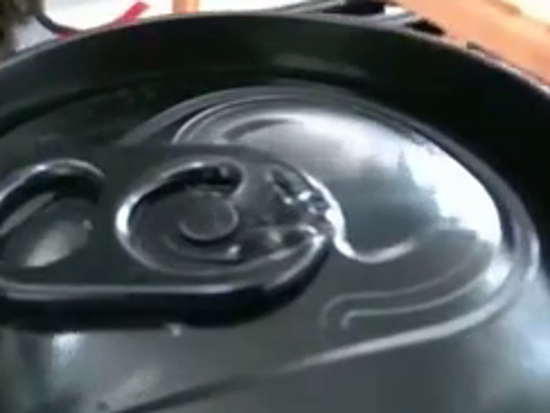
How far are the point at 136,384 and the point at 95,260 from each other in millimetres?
14

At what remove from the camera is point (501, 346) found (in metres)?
0.07

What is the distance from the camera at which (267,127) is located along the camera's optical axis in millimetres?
94

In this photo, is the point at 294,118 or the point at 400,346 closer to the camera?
the point at 400,346

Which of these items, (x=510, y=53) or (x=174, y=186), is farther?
(x=510, y=53)

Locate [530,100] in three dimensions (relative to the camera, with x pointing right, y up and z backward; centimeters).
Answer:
(2.9, 1.2, -9.1)

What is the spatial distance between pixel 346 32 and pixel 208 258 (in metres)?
0.04

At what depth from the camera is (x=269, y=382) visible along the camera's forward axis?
2.72 inches

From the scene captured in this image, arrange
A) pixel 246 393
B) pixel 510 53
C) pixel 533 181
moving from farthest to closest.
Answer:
1. pixel 510 53
2. pixel 533 181
3. pixel 246 393

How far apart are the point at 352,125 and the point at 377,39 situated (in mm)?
14

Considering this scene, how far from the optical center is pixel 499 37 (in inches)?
10.26

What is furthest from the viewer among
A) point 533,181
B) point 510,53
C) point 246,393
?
point 510,53

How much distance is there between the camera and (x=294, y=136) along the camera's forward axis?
3.63 inches

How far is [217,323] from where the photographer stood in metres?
0.07

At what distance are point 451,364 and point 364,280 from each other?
12 mm

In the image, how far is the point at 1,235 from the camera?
0.08m

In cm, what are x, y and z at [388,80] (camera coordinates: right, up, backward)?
(1.4, 1.6, -10.0)

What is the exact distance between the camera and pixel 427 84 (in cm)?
9.8

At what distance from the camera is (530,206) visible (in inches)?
3.48

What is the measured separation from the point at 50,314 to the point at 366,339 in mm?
31

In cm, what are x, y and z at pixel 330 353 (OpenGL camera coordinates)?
(0.5, -1.4, -7.2)

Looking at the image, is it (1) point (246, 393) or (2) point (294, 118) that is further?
(2) point (294, 118)
